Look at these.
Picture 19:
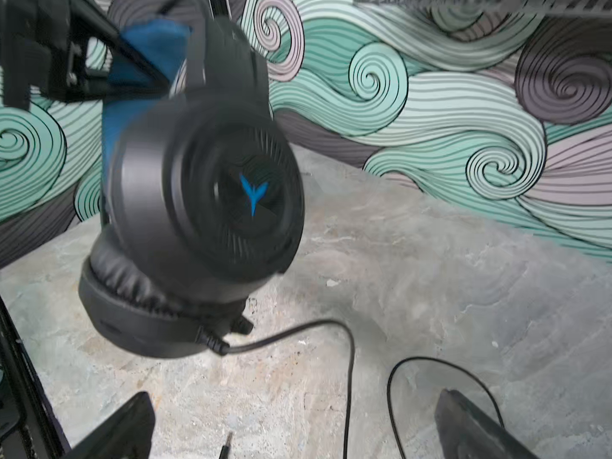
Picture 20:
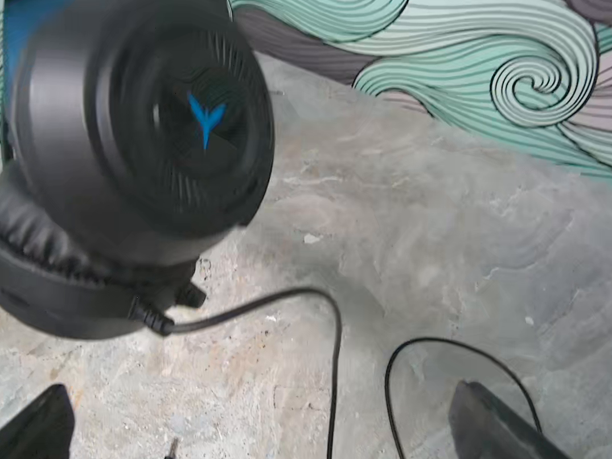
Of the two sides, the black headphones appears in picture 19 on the left.
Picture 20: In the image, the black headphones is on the left.
